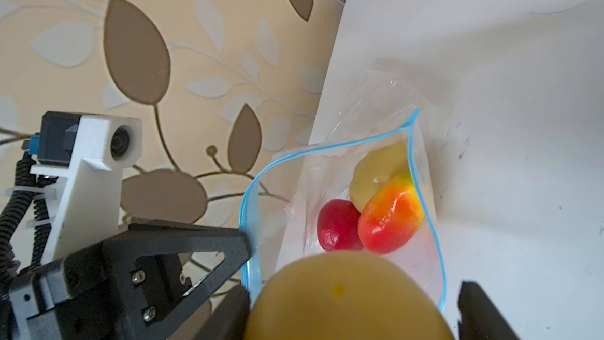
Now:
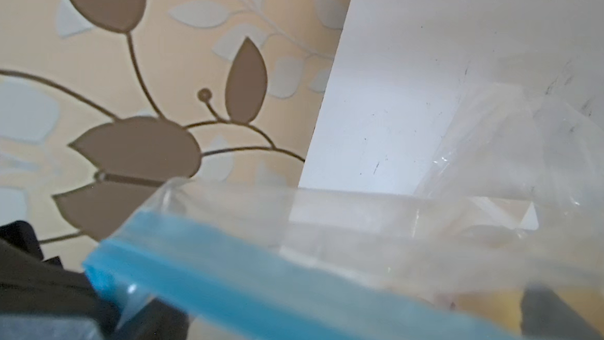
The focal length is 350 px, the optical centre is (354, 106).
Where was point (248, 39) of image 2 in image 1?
[246, 105]
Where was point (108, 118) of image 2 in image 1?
[136, 171]
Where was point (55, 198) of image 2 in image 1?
hidden
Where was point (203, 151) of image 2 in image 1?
[209, 197]
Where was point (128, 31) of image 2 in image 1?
[155, 103]
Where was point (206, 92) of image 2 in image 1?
[213, 148]
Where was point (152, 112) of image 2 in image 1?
[170, 166]
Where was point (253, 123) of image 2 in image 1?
[249, 173]
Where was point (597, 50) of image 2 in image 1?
[472, 106]
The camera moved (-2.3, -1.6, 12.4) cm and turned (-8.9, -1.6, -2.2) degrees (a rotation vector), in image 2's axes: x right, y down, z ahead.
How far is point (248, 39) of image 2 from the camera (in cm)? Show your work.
Same point in image 1: (246, 105)
Lens distortion: small
Without the rotation = (246, 105) rotated by (8.9, 1.6, 2.2) degrees = (256, 46)
Disparity in x = 256 − 248 = 8 px, too small to triangulate
Depth ≈ 48.5 cm
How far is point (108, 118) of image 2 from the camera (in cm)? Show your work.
Same point in image 1: (136, 171)
Lens distortion: small
Without the rotation = (136, 171) rotated by (8.9, 1.6, 2.2) degrees = (151, 107)
Disparity in x = 151 − 108 = 43 px
Pixels from centre = 151 − 354 = -203 px
Depth = (focal length × move right − pixels from centre × move ahead) / disparity = (350 × (-2.3) − (-203) × 12.4) / 43 = (-805 − (-2517.2)) / 43 = 1712.2 / 43 = 39.8 cm
